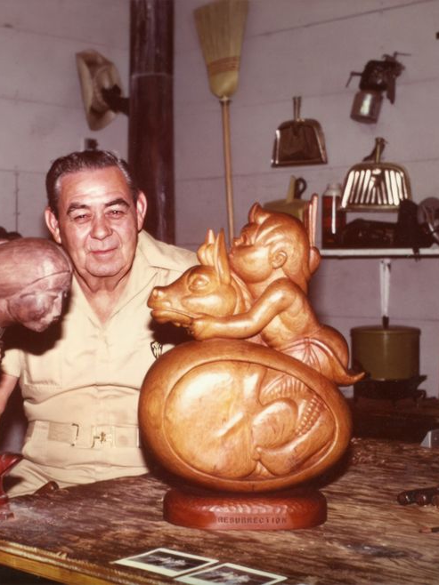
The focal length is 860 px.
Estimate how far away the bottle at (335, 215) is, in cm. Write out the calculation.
Edge pixels: (333, 183), (333, 246)
Real size ≈ 36.5 cm
Size in the image = 246 − 183 = 63 px
Distance from the camera = focal length × real size / size in the image = 860 × 36.5 / 63 = 498.3 cm
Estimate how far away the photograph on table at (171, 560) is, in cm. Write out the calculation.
Edge pixels: (112, 563), (217, 561)
Real size ≈ 20.7 cm
Size in the image = √((217 − 112)² + (563 − 561)²) = 105 px
Distance from the camera = focal length × real size / size in the image = 860 × 20.7 / 105 = 169.5 cm
